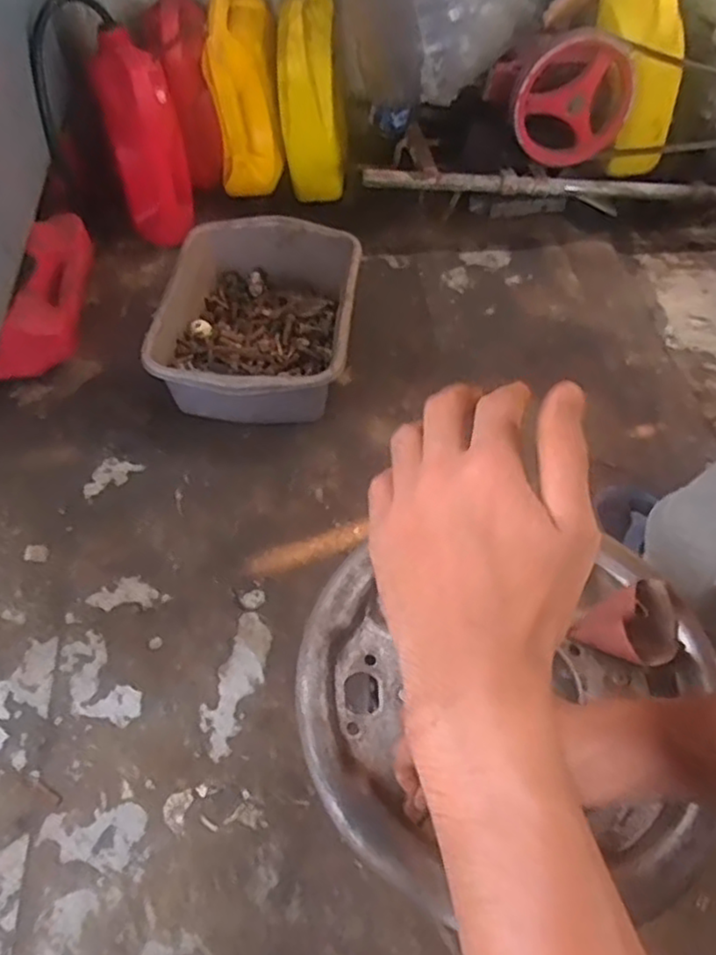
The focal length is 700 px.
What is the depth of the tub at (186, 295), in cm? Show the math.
Opposite edges: (145, 334), (350, 334)
Physical size ≈ 29.5 cm
Size in the image = 350 - 145 = 205 px
Depth = focal length × physical size / size in the image = 700 × 29.5 / 205 = 100.7 cm
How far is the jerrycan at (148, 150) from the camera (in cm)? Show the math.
Opposite edges: (114, 26), (179, 246)
Physical size ≈ 36.2 cm
Size in the image = √((179 - 114)² + (246 - 26)²) = 229 px
Depth = focal length × physical size / size in the image = 700 × 36.2 / 229 = 110.7 cm
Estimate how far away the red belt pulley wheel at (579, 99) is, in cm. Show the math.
Opposite edges: (574, 31), (574, 166)
Physical size ≈ 21.2 cm
Size in the image = 166 - 31 = 135 px
Depth = focal length × physical size / size in the image = 700 × 21.2 / 135 = 109.9 cm
